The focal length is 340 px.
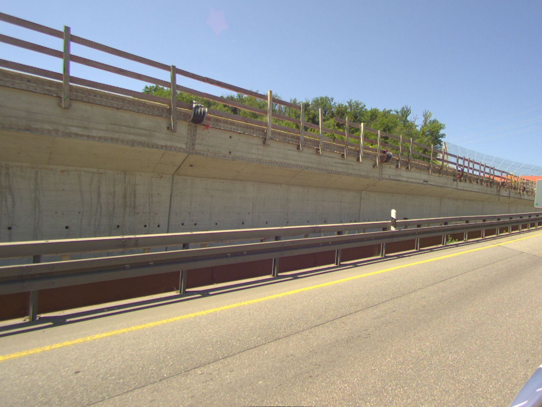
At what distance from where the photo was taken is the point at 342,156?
46.2ft

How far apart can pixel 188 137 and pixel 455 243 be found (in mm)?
9956

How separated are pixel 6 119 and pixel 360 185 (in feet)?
43.9

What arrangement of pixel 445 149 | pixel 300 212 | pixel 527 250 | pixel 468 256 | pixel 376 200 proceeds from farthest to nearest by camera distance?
pixel 445 149 > pixel 376 200 > pixel 300 212 > pixel 527 250 > pixel 468 256

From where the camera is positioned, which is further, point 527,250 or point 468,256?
point 527,250

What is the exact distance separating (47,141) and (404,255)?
9.26 meters

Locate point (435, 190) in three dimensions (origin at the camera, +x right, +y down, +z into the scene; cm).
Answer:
(1055, -80, 2131)

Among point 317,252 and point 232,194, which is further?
point 232,194

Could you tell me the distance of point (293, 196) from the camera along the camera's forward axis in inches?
540

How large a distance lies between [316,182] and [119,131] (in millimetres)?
8245

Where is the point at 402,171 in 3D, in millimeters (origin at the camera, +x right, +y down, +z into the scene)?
(6930, -1604, 17458)

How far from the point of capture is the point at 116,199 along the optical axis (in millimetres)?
9405

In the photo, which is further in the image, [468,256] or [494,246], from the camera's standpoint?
[494,246]

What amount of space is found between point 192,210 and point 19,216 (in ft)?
14.4

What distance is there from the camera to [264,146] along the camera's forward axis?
37.2 ft

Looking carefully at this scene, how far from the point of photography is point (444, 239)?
39.4 feet

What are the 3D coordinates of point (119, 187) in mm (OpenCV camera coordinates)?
(-4191, -441, 9416)

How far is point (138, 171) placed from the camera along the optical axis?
9.74 m

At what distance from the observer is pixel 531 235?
15139 mm

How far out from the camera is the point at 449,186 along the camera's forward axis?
70.6 ft

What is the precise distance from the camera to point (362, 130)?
14690mm

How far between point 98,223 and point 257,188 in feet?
17.9

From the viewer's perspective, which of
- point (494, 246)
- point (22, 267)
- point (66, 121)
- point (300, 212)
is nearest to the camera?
point (66, 121)
